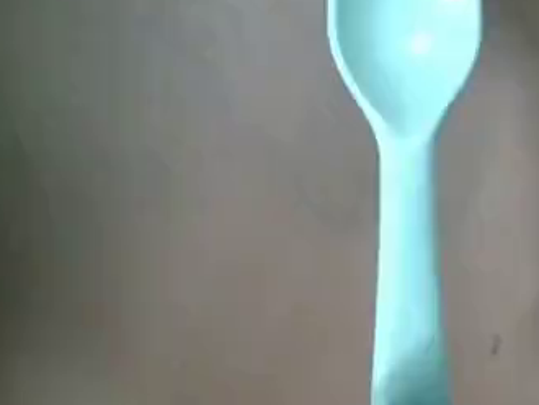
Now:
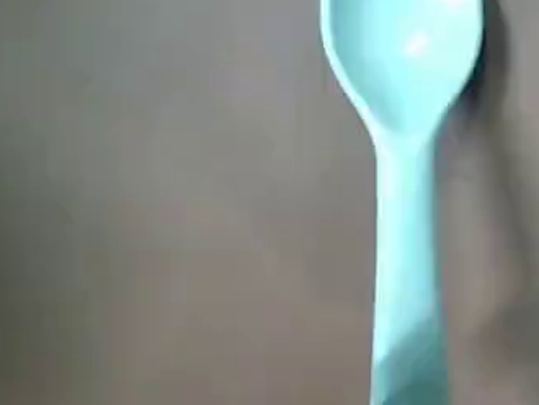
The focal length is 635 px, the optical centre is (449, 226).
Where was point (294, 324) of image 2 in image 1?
[359, 220]
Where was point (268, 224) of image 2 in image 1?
[342, 107]
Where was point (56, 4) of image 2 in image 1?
out of view
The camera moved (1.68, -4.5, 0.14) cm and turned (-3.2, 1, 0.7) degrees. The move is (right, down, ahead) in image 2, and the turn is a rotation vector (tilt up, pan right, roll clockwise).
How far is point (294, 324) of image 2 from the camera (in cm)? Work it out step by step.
In image 1: (359, 220)
Lens distortion: small
Corrected for the turn = (359, 220) rotated by (3.2, -1, -0.7) degrees = (347, 186)
Parallax in y = 186 - 324 = -138 px
Pixels from centre = 186 - 226 = -40 px
Depth = (focal length · move down - pixels from centre · move ahead) / parallax = (635 · (-4.5) - (-40) · 0.14) / (-138) = (-2857.5 - (-5.6)) / (-138) = -2851.9 / (-138) = 20.7 cm
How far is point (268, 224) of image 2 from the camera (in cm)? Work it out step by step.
In image 1: (342, 107)
Lens distortion: small
Corrected for the turn = (342, 107) rotated by (3.2, -1, -0.7) degrees = (328, 71)
Parallax in y = 71 - 224 = -153 px
Pixels from centre = 71 - 226 = -155 px
Depth = (focal length · move down - pixels from centre · move ahead) / parallax = (635 · (-4.5) - (-155) · 0.14) / (-153) = (-2857.5 - (-21.7)) / (-153) = -2835.8 / (-153) = 18.5 cm
